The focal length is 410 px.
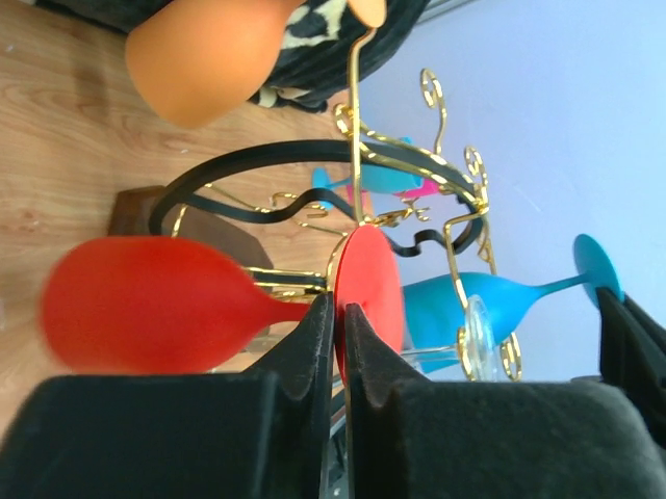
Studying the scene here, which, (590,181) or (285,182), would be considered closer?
(285,182)

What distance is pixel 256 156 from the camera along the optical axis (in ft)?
0.75

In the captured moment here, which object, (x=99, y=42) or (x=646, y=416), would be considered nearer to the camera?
(x=646, y=416)

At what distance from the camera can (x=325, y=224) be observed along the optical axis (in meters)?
0.70

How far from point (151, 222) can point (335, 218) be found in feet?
1.48

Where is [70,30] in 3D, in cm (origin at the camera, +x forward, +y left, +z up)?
(34.9, 23.4, 19.4)

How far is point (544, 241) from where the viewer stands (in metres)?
0.82

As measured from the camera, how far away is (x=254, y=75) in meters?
0.28

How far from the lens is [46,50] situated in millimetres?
327

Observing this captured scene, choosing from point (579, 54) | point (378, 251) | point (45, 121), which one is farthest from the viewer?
point (579, 54)

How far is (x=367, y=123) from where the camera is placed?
96.8 cm

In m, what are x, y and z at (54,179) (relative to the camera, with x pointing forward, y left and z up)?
(0.315, 0.224, 0.058)

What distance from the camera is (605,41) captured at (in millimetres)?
748

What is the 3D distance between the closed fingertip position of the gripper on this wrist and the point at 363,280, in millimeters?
17

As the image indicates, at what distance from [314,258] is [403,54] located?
0.56m

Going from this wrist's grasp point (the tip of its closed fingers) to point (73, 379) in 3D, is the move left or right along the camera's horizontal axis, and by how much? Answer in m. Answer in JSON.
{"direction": "left", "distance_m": 0.022}

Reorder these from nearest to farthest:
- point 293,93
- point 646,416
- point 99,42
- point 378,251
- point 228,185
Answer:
point 378,251
point 646,416
point 99,42
point 228,185
point 293,93

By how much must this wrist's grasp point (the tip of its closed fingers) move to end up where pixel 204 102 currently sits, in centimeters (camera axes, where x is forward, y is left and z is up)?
(14.1, 9.6, 12.7)

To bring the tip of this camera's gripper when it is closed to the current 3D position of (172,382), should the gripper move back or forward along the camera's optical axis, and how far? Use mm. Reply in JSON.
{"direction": "back", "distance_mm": 115}

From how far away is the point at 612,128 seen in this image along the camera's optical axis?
754mm

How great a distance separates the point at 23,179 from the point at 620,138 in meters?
0.90

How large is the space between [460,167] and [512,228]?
0.17m

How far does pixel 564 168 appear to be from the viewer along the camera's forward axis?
0.80 meters

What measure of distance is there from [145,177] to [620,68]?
833 mm

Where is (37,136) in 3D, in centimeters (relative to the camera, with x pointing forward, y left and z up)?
(31.0, 23.3, 9.0)

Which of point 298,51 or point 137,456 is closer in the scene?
point 137,456

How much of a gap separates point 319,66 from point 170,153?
19.1cm
